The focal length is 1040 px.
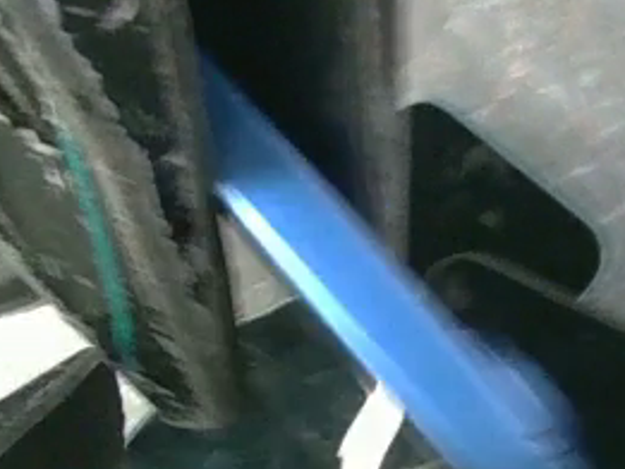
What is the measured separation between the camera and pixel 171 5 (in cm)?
7.6

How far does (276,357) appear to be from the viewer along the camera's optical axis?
278 millimetres

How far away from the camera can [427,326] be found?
0.083m

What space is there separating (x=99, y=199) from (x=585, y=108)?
0.219m

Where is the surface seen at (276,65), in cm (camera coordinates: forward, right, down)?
(9.6, -0.3, -1.5)

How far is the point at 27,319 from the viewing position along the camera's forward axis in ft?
0.977

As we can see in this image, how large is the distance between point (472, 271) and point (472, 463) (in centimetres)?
19.5

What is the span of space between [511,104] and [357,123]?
19.5 centimetres

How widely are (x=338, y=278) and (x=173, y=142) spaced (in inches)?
0.67

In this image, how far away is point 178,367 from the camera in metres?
0.102

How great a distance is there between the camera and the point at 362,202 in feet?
0.343

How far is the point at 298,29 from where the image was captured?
91mm

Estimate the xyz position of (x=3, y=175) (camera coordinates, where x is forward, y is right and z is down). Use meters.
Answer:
(0.095, -0.027, -0.005)

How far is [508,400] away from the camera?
82 mm

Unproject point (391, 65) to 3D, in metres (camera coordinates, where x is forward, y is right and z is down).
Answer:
(0.098, 0.008, -0.016)

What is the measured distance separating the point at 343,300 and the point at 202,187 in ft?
0.049

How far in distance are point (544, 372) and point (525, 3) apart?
0.339 ft

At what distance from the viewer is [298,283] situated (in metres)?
0.086
